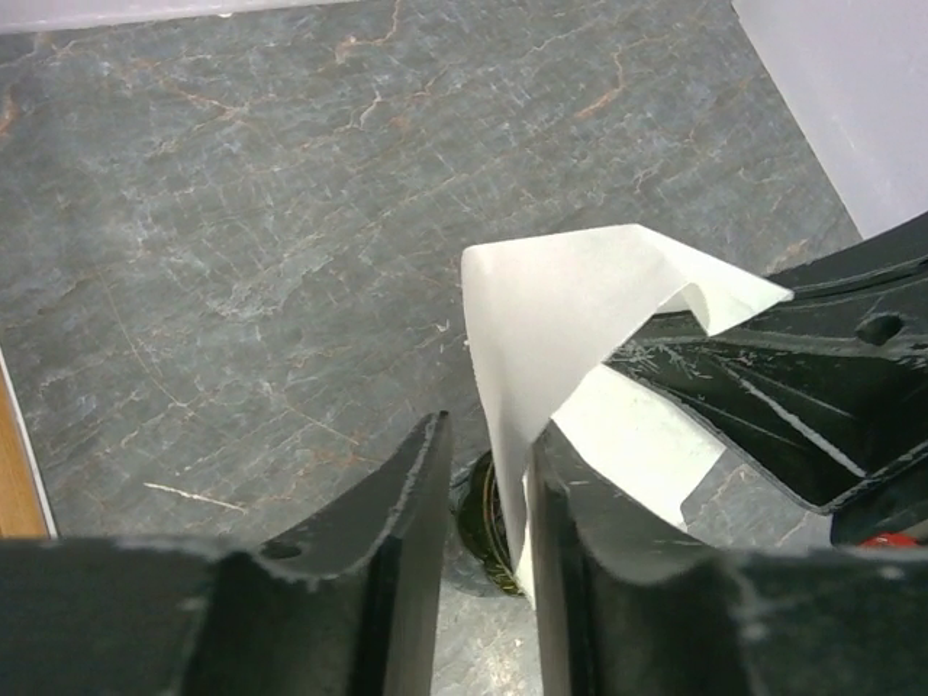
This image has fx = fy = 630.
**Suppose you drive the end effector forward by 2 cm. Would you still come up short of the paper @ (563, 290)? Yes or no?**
yes

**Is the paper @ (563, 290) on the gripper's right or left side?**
Right for the paper @ (563, 290).

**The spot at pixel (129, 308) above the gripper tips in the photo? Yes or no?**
Yes.

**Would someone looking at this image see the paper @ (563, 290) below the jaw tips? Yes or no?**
No.

